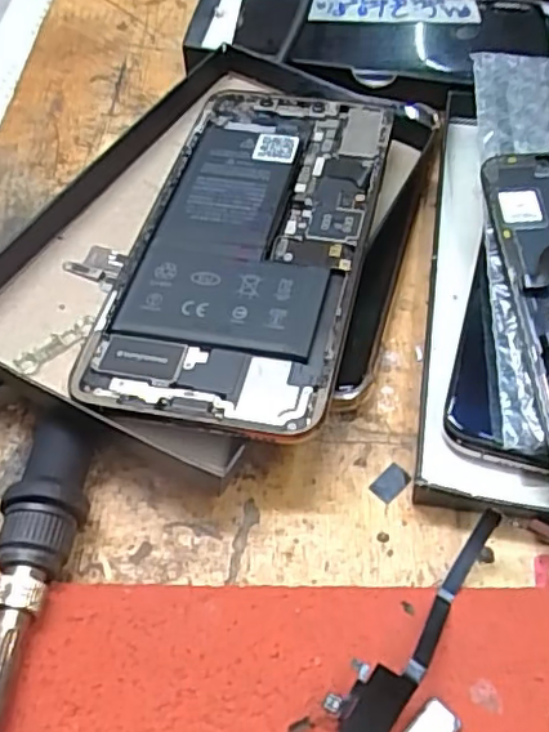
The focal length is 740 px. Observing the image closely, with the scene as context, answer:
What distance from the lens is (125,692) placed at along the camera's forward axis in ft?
0.639

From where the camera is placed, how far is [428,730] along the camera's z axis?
0.184 metres

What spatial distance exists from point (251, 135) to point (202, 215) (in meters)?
0.045

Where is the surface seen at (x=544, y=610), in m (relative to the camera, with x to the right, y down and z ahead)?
(0.076, 0.069, 0.202)

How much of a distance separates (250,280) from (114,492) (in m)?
0.079

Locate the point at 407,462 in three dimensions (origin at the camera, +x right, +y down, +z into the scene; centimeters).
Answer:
(4.3, 3.1, 23.4)

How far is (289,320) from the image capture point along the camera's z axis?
22.8 centimetres

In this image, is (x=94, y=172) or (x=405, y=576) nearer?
(x=405, y=576)

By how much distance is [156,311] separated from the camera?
0.236 m

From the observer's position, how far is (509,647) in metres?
0.196

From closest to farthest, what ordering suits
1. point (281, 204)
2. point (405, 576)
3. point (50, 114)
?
point (405, 576) < point (281, 204) < point (50, 114)

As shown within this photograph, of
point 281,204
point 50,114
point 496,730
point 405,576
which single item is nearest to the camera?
point 496,730

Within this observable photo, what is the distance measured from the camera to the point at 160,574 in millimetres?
218

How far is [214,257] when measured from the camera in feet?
0.806

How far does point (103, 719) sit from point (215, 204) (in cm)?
16.4

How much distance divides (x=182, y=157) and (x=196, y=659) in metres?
0.177

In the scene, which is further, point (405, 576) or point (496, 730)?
point (405, 576)

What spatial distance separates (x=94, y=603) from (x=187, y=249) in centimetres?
11.4

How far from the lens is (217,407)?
0.213 meters

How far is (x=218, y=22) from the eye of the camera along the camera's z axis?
14.73 inches

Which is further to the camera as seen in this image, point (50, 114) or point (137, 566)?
point (50, 114)

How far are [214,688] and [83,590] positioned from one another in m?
0.046

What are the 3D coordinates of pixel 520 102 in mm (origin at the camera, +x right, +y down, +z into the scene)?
(93, -100, 272)
